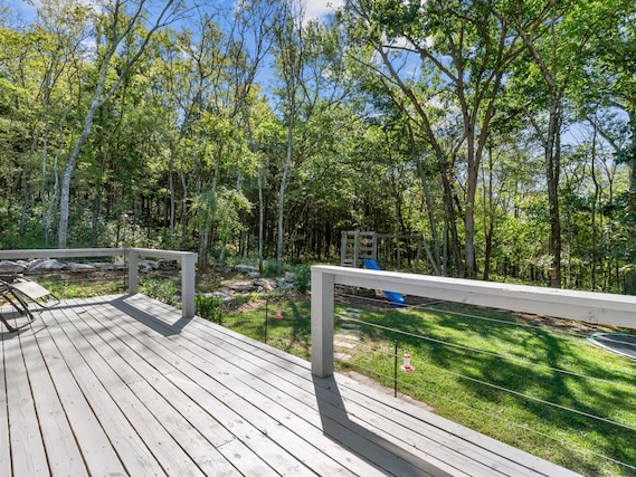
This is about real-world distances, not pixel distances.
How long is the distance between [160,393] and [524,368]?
4.23 m

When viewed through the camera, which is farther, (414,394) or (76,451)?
(414,394)

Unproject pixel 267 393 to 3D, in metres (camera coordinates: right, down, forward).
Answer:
(-0.32, 0.99, 2.16)

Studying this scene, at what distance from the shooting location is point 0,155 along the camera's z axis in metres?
13.8

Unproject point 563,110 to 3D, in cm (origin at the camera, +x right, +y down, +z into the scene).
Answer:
(730, -383, 1045)

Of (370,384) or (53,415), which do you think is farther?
(370,384)

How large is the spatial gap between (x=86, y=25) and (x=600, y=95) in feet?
48.6

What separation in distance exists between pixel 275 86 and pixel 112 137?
6.55 metres

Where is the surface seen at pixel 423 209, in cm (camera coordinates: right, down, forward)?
(430, -120, 1417)

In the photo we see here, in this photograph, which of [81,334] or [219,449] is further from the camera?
[81,334]

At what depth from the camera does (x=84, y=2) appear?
10383 millimetres

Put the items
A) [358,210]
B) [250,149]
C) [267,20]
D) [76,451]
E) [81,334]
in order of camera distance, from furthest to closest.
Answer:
1. [358,210]
2. [250,149]
3. [267,20]
4. [81,334]
5. [76,451]

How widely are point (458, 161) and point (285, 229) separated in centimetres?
876

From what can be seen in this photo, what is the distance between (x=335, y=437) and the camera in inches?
66.7

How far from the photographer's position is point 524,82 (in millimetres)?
9492

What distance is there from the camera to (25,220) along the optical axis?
13002mm

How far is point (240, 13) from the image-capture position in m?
10.9

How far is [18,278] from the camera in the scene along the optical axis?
3.68m

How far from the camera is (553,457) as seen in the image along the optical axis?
8.09 ft

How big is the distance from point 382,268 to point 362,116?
18.3 feet

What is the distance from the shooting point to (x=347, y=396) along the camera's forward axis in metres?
2.14

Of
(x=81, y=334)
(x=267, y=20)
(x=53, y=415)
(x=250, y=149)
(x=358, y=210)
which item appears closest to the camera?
(x=53, y=415)

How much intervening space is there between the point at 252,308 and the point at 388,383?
12.3 feet
